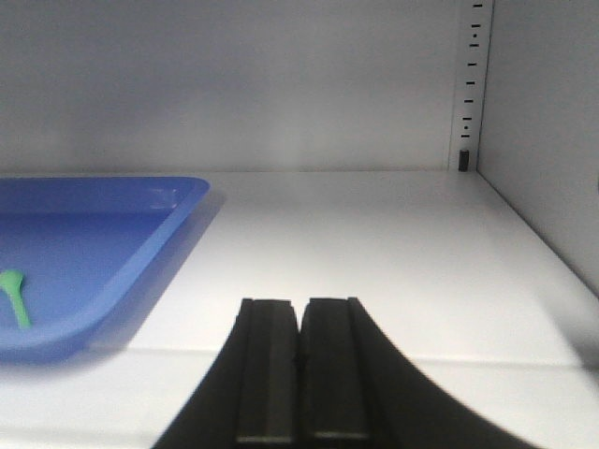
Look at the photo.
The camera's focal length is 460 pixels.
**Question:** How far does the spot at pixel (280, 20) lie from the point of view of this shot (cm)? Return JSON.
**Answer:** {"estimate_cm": 51.7}

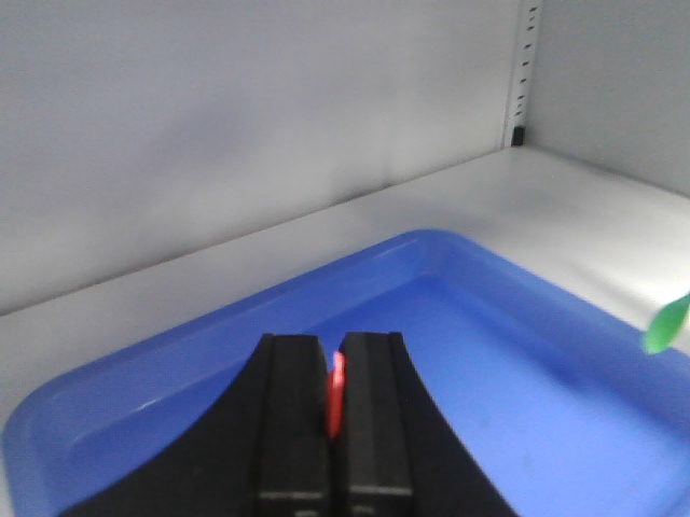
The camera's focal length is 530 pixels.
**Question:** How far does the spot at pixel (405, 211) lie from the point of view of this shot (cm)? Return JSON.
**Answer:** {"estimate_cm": 52.9}

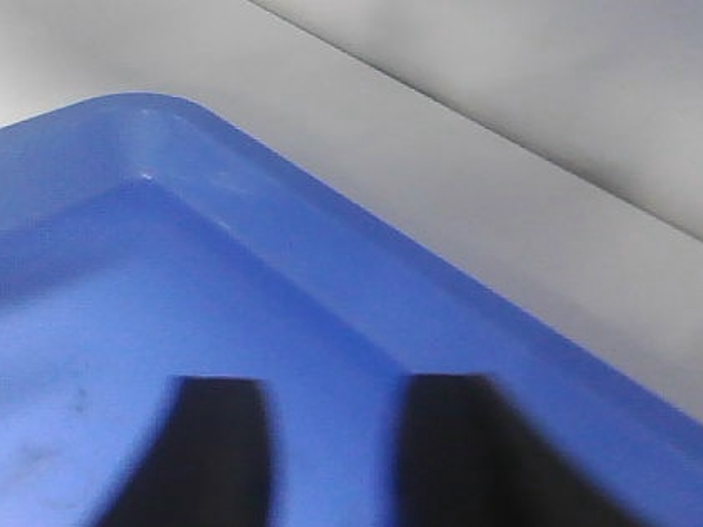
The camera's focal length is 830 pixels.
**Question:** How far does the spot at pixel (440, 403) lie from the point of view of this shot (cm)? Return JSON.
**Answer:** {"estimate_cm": 10.4}

